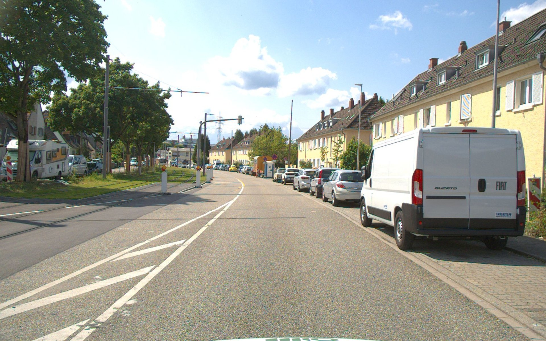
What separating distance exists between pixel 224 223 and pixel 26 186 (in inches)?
643

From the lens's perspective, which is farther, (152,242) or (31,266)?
(152,242)

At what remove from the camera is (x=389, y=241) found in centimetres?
940

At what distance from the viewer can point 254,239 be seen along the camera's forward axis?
31.1 ft

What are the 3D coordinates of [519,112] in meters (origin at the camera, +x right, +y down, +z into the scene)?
(11.22, -2.44, 21.33)

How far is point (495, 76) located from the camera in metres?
23.3

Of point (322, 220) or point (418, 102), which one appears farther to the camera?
point (418, 102)

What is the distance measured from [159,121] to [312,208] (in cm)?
5483

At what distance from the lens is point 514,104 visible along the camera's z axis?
71.1ft

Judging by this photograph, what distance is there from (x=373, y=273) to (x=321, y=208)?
1011cm

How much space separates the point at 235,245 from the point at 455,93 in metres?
23.0

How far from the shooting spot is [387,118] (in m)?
41.4

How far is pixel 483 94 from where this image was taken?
2458 centimetres

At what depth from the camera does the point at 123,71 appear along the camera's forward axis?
4691cm

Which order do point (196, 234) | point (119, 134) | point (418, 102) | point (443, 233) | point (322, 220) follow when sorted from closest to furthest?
point (443, 233) → point (196, 234) → point (322, 220) → point (418, 102) → point (119, 134)

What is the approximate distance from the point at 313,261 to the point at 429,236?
287 centimetres

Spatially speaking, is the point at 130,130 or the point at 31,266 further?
the point at 130,130

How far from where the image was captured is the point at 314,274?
646 centimetres

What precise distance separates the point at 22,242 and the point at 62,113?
40.9 m

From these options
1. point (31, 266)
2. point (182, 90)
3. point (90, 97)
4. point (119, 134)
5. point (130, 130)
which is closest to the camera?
point (31, 266)

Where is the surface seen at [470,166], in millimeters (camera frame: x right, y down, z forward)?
(3414, -14, 8120)

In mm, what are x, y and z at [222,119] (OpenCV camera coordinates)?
(-4963, -4129, 41366)

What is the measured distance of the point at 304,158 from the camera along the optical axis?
3115 inches
